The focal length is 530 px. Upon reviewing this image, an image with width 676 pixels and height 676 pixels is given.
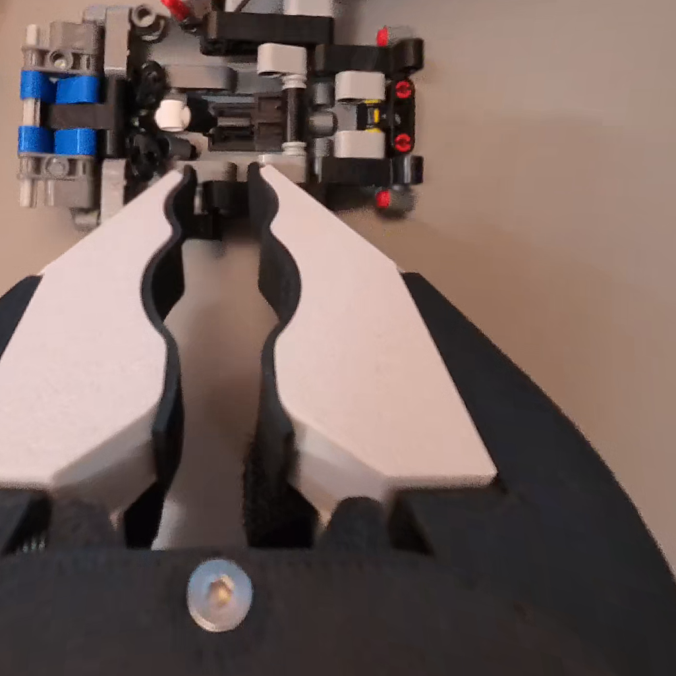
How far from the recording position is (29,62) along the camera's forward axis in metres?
0.128

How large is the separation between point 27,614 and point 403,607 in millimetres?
34

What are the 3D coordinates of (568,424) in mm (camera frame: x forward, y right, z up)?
(80, 28, -9)

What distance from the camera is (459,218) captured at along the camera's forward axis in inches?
6.77

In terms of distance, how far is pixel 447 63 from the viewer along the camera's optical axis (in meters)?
0.175

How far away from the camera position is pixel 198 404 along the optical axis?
15.9cm

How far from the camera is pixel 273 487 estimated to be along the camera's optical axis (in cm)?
16.0

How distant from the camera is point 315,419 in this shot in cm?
7.4

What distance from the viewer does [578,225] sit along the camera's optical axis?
176mm

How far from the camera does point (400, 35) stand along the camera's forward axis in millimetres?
159

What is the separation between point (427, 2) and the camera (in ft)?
0.577

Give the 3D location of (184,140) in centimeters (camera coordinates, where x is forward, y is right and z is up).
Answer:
(14.6, -4.6, 6.0)

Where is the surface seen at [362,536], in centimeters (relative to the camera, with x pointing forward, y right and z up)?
(6.4, 0.1, -2.0)
